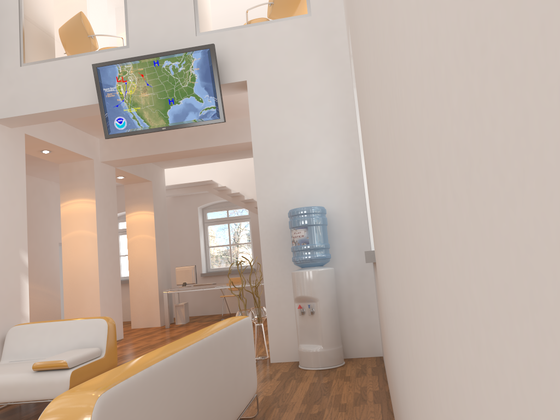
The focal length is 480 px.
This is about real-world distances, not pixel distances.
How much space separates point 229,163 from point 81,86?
641 cm

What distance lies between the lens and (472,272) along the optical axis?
32 centimetres

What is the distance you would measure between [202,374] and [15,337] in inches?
113

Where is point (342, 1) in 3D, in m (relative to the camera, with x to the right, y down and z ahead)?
(0.66, -2.22, 5.17)

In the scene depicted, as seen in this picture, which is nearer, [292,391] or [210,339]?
[210,339]

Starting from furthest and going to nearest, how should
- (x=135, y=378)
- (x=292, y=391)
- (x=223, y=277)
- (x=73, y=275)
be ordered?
(x=223, y=277), (x=73, y=275), (x=292, y=391), (x=135, y=378)

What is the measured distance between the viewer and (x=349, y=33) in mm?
3768

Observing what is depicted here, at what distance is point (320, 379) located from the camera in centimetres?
399

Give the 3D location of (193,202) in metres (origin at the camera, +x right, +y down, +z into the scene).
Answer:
(-2.14, -0.20, 11.99)

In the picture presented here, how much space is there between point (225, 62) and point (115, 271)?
4549mm

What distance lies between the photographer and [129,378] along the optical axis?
1.43 metres

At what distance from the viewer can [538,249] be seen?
0.20m

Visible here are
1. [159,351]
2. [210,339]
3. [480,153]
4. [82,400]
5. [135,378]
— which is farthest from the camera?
[210,339]

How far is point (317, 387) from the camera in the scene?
374 centimetres

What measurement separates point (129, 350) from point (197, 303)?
494 centimetres

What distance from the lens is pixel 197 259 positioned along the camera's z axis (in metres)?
11.8

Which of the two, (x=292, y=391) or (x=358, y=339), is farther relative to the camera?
(x=358, y=339)

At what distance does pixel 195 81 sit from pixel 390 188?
449 centimetres

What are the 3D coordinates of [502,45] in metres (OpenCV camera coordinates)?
(0.10, -0.07, 0.21)

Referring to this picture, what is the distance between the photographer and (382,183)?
1325 mm

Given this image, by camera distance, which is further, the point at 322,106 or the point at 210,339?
the point at 322,106

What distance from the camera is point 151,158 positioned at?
824cm

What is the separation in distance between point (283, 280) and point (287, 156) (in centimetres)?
130
